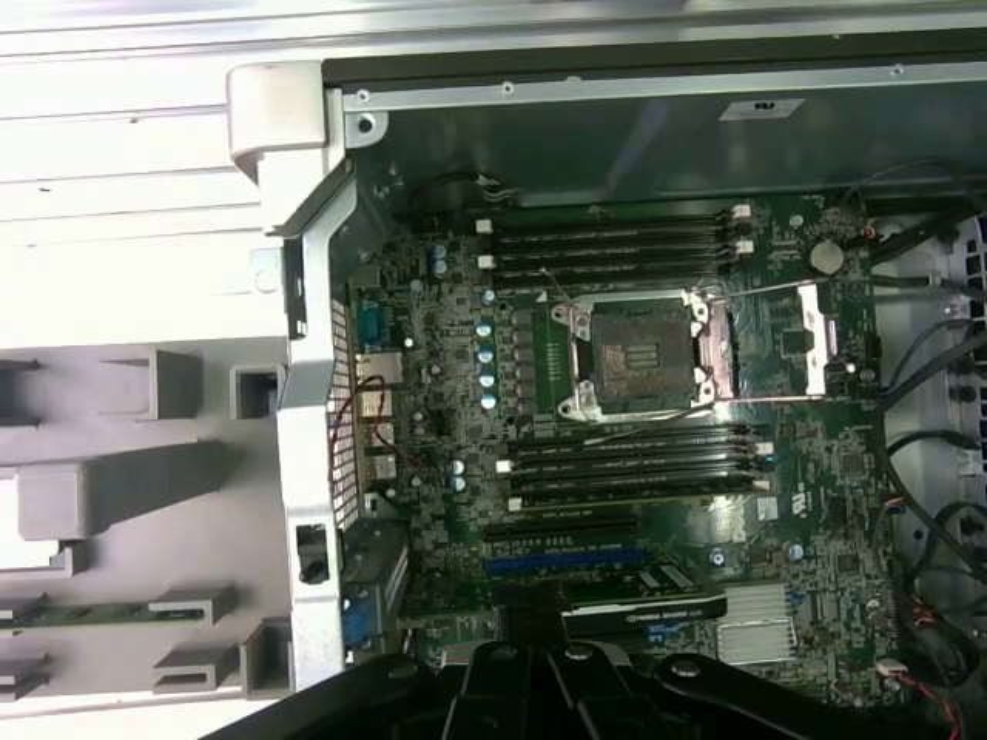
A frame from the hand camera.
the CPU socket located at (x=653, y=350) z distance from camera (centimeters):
35.7
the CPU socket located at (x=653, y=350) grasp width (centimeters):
9.4
